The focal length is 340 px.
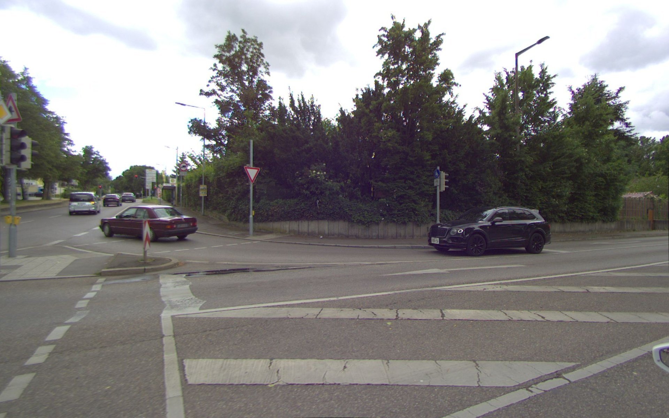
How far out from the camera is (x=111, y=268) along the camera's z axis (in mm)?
7771

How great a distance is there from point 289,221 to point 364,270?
9.50m

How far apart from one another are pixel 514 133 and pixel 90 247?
66.9 ft

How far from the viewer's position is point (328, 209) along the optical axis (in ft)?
54.2

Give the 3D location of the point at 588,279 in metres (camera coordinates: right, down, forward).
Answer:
(5.40, 1.40, 7.36)

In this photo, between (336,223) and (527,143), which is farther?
(527,143)

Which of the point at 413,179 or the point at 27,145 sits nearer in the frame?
the point at 27,145

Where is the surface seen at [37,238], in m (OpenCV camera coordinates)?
(-10.21, 0.89, 11.68)

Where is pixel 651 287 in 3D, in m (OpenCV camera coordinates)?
(6.01, 1.41, 6.56)

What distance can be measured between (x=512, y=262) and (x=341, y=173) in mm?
10665

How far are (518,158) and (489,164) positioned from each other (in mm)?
1611

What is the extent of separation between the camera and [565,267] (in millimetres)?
8780

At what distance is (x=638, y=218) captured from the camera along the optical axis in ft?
100

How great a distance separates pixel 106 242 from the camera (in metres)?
11.6

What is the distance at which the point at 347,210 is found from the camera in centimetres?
1647

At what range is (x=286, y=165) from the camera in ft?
55.8

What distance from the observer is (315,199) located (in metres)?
16.6

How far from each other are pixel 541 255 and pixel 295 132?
11302mm

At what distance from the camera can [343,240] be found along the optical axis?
1403 centimetres

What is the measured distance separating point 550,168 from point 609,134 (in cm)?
746

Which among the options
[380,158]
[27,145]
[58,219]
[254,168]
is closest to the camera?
[27,145]

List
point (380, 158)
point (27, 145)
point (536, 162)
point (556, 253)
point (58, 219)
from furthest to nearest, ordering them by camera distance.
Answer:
point (536, 162) → point (58, 219) → point (380, 158) → point (556, 253) → point (27, 145)
